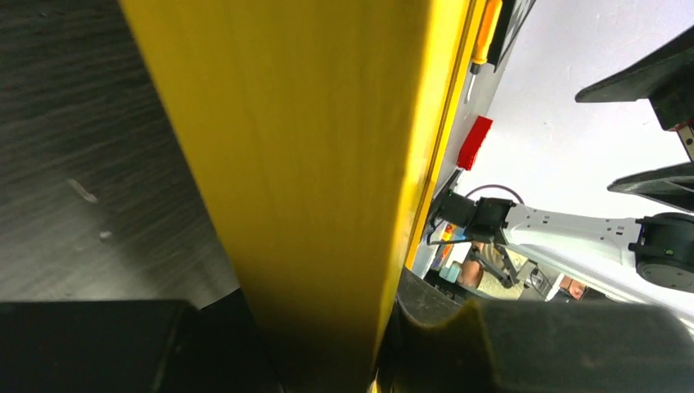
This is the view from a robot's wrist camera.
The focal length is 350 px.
Q1. Estimate depth: the surface at (165, 280). No need to be exact.
A1. 14 cm

Q2. Any idea how far the surface at (682, 172) is from the surface at (45, 60)? No need to be exact.
A2. 36 cm

Q3. the depth at the surface at (78, 73)? No need to be exact.
A3. 8 cm

Q4. Of the surface at (45, 60) and the surface at (154, 109), which one is farther from the camera?
A4. the surface at (154, 109)

Q5. Judging from the image, how far is the surface at (49, 268) from the surface at (165, 280)? No need to be exact.
A5. 5 cm

Q6. Which has the lower depth value, the surface at (514, 319) or the surface at (49, 268)?
A6. the surface at (514, 319)

Q7. From the camera, how far is the surface at (682, 172)? No need to be exact.
A7. 26 cm

Q8. Straight-line distance, the surface at (154, 109) to the surface at (78, 73)? No need to be exact.
A8. 2 cm

